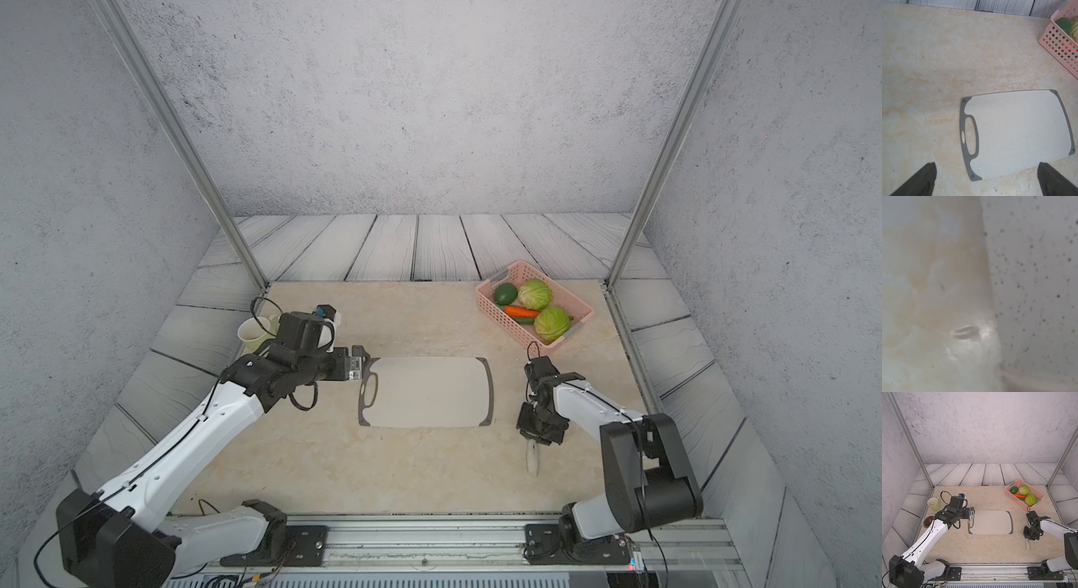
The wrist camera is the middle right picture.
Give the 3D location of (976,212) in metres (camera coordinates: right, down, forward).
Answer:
(0.000, -0.023, 0.063)

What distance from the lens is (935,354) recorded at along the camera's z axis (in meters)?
0.09

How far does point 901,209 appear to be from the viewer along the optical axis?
0.07 meters

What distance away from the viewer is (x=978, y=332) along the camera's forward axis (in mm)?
83

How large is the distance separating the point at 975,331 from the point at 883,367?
2.01 inches

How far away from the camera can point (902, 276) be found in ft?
0.27

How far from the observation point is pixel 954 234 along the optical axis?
0.07m

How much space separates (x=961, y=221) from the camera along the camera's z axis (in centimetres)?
6.5

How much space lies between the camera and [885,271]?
0.08 meters

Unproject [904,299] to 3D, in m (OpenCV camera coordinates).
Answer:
(-0.027, 0.002, 0.085)

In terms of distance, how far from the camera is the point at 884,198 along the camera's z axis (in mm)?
69

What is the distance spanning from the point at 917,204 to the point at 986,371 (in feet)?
0.21

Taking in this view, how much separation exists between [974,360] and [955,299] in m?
0.03

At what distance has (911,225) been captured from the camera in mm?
71

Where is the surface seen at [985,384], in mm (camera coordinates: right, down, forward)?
(3, 38, 95)

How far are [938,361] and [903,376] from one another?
0.073 ft
